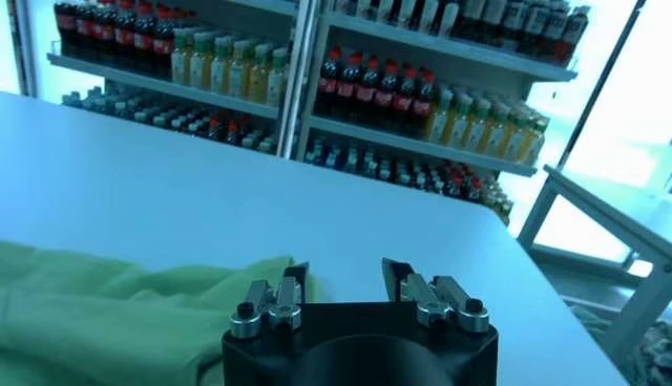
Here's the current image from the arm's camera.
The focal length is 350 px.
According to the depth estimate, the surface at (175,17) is 40.3 in from the camera.
